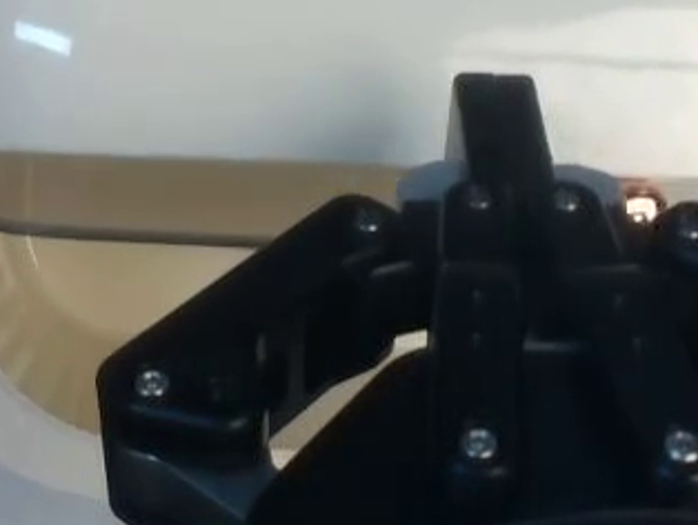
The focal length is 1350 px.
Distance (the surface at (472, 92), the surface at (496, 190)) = 3.4 cm
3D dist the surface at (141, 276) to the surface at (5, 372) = 14.0 cm
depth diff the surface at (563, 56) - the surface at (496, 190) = 10.2 cm
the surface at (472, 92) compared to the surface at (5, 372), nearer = the surface at (472, 92)
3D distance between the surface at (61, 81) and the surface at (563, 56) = 10.5 cm
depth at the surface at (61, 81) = 28.5 cm
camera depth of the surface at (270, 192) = 29.0 cm
